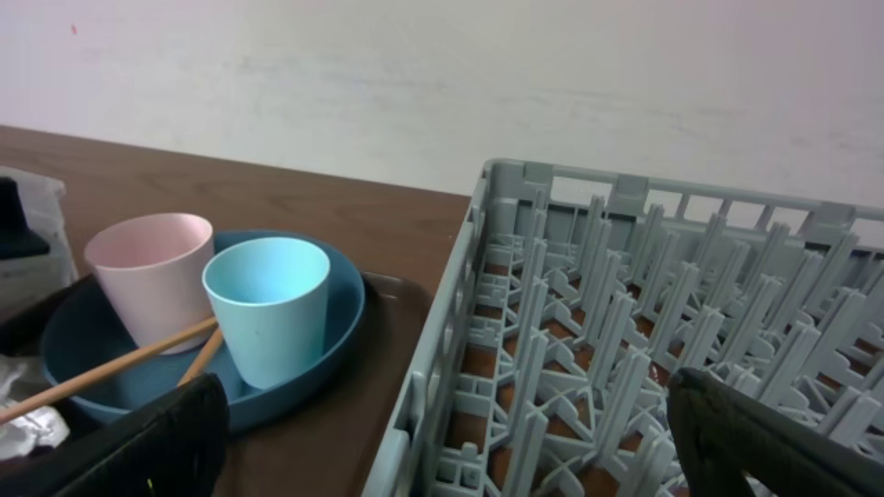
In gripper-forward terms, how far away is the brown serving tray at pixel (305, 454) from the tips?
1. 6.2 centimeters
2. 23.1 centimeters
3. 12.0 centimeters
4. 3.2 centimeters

3. 12.0 centimeters

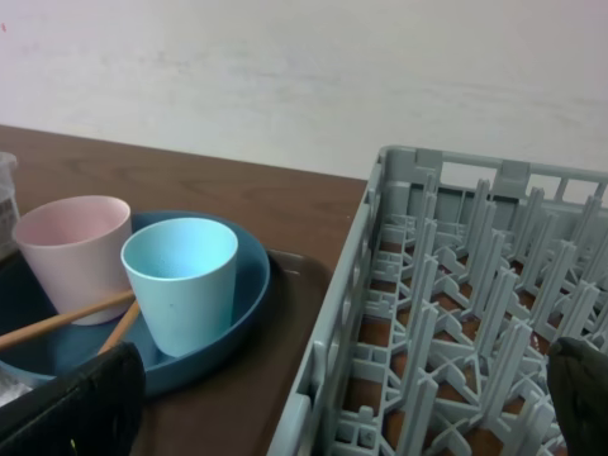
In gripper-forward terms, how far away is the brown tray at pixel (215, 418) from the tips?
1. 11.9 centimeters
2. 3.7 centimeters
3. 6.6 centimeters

1. 11.9 centimeters

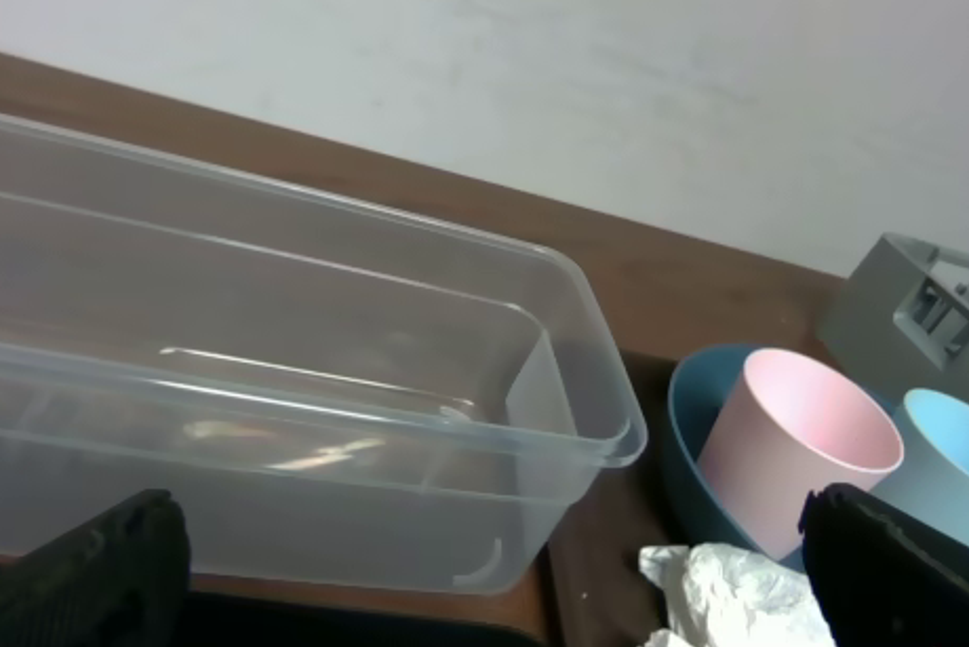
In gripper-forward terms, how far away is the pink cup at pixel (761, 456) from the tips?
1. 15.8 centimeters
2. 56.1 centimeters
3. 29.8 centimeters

1. 15.8 centimeters

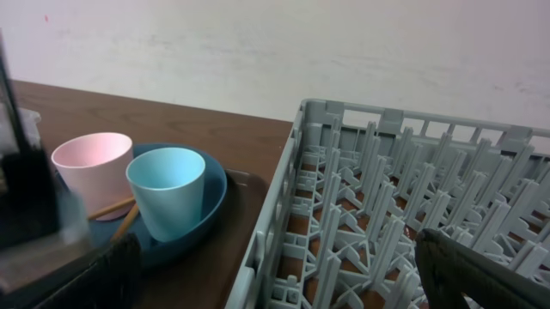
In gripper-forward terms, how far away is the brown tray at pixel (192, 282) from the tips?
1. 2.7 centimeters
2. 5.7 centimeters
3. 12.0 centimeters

3. 12.0 centimeters

